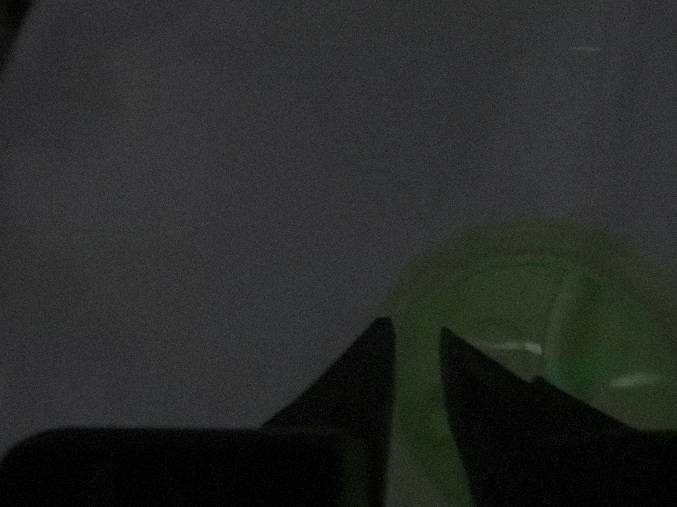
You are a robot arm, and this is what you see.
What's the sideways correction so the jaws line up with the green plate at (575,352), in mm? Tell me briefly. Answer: Best guess: 87 mm to the right.
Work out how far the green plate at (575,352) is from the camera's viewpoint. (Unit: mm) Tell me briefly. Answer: Around 211 mm.
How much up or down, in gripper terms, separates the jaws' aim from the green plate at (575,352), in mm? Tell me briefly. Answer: You need 61 mm down.
